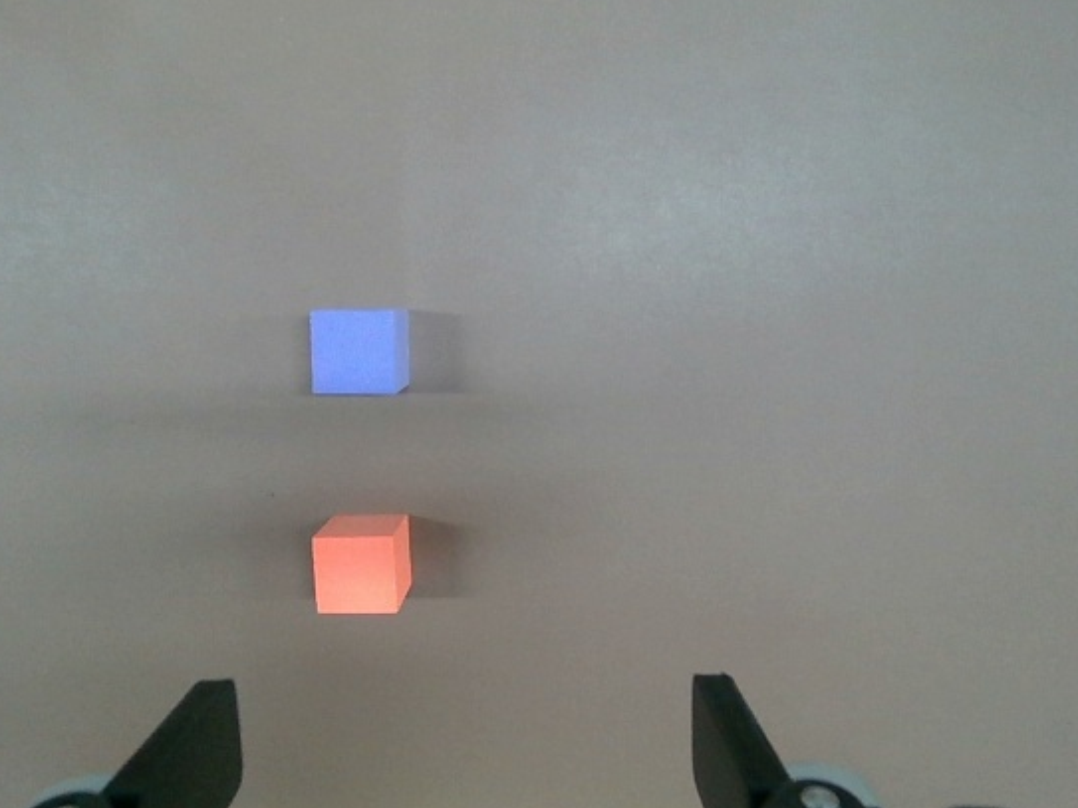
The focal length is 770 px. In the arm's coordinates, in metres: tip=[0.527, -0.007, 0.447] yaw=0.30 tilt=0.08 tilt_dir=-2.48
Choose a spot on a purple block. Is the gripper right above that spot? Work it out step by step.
Purple block: at (358, 354)
Spot straight below the gripper: (538, 404)
Gap right in the image: about -0.125 m
Gap up in the image: about 0.045 m
Image right, in the arm's axes = (cos(yaw), sin(yaw)) = (cos(0.30), sin(0.30)) = (0.955, 0.296)
Image up, in the arm's axes = (-sin(yaw), cos(yaw)) = (-0.296, 0.955)
Move = gap right * image right + gap up * image up = -0.125 * (0.955, 0.296) + 0.045 * (-0.296, 0.955) = (-0.133, 0.006) m
Goal = tip + move = (0.527, -0.007) + (-0.133, 0.006) = (0.394, -0.001) m
Distance to move = sqrt((-0.133)^2 + 0.006^2) = 0.133 m
Lined up (within 0.02 m)? 0.133 >= 0.02, so no
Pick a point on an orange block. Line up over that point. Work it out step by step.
Orange block: at (364, 566)
Spot straight below the gripper: (538, 404)
Gap right in the image: about -0.128 m
Gap up in the image: about -0.114 m
Image right, in the arm's axes = (cos(yaw), sin(yaw)) = (cos(0.30), sin(0.30)) = (0.955, 0.296)
Image up, in the arm's axes = (-sin(yaw), cos(yaw)) = (-0.296, 0.955)
Move = gap right * image right + gap up * image up = -0.128 * (0.955, 0.296) + (-0.114) * (-0.296, 0.955) = (-0.088, -0.147) m
Goal = tip + move = (0.527, -0.007) + (-0.088, -0.147) = (0.439, -0.154) m
Distance to move = sqrt((-0.088)^2 + (-0.147)^2) = 0.171 m
Lined up already (within 0.02 m)? 0.171 >= 0.02, so no
